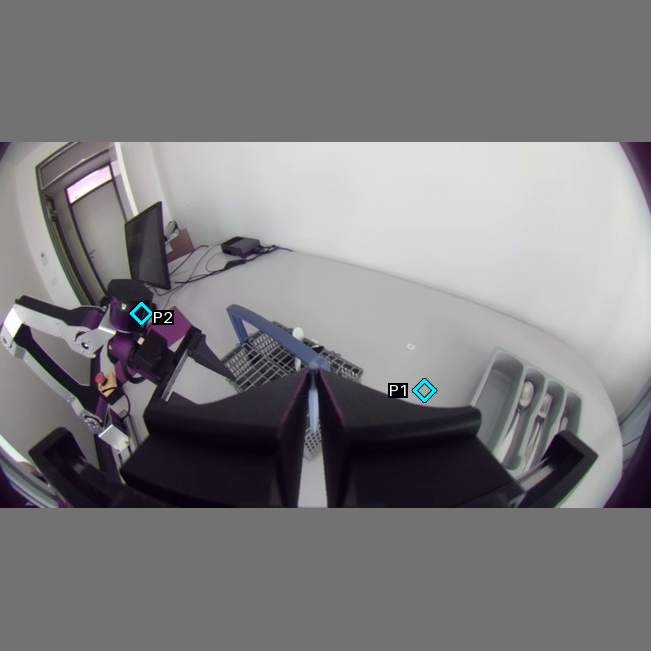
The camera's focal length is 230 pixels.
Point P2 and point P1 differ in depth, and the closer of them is point P2.
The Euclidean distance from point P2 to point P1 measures twenty inches.
